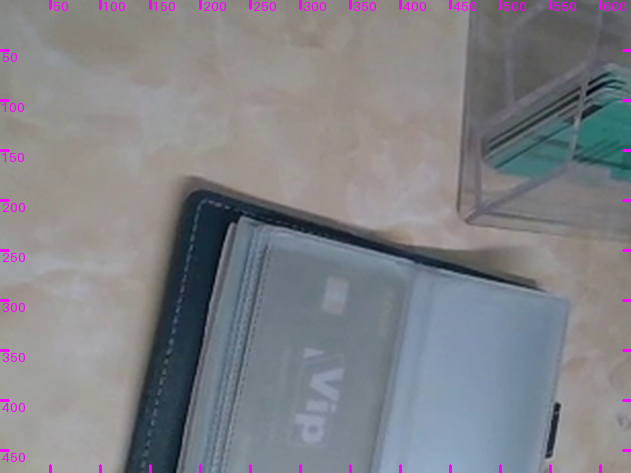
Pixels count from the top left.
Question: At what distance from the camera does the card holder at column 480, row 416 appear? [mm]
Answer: 279 mm

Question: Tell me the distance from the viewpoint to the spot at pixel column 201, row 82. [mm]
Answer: 238 mm

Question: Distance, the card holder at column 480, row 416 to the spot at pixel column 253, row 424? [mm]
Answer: 88 mm

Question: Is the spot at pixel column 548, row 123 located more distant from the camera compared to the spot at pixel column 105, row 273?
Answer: Yep

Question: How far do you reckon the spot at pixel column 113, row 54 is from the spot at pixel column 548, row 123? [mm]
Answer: 141 mm

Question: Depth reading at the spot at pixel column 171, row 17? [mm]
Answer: 232 mm

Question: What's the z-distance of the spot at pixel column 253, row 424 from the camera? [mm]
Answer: 236 mm

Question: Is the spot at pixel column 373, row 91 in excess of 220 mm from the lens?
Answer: Yep

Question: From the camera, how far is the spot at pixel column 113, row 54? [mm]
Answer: 223 mm

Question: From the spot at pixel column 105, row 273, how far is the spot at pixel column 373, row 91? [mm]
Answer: 109 mm

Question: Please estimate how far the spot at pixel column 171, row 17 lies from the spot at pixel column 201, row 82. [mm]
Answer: 20 mm

